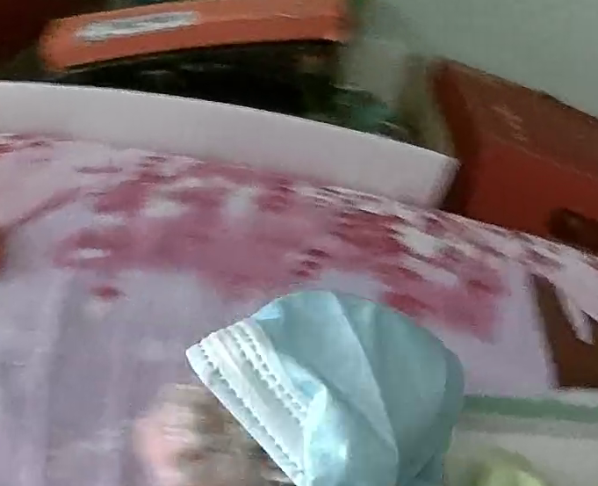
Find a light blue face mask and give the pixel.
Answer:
(346,380)

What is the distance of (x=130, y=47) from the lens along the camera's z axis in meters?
0.384

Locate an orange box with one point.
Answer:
(197, 29)

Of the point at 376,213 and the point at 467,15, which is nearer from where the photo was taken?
the point at 376,213

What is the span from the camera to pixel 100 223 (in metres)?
0.328

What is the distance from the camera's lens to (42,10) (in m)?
0.474

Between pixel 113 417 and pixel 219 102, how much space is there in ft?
0.871

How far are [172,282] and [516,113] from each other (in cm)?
43.2

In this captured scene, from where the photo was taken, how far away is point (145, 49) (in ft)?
1.266

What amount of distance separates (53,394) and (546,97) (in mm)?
675

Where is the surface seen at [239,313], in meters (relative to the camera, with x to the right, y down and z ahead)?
(-0.033, 0.038, 0.293)

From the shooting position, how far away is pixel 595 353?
335 millimetres

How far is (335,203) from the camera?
15.75 inches

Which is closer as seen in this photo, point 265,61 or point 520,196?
point 265,61

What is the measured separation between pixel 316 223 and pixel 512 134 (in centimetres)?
24.8

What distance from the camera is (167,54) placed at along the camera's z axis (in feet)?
1.289

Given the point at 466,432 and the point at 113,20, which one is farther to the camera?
the point at 113,20

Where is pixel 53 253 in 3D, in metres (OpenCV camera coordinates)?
(-0.146, 0.000, 0.300)

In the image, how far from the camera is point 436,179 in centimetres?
43.3

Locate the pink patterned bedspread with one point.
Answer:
[39,310]
